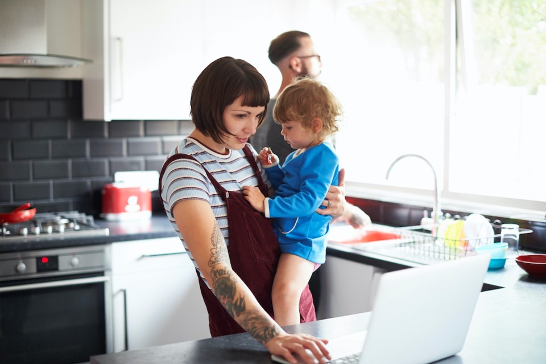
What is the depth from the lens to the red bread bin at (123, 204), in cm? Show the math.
Edge pixels: (101, 202), (151, 202)
True span across the view ≈ 28.2 cm
Span in pixels = 151 - 101 = 50 px
Focal length ≈ 640 px
Distance = focal length · true span / span in pixels = 640 · 28.2 / 50 = 361.0 cm
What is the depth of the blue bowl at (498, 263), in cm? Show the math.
Edge pixels: (489, 264), (505, 264)
True span across the view ≈ 6.1 cm
Span in pixels = 505 - 489 = 16 px
Distance = focal length · true span / span in pixels = 640 · 6.1 / 16 = 244.0 cm
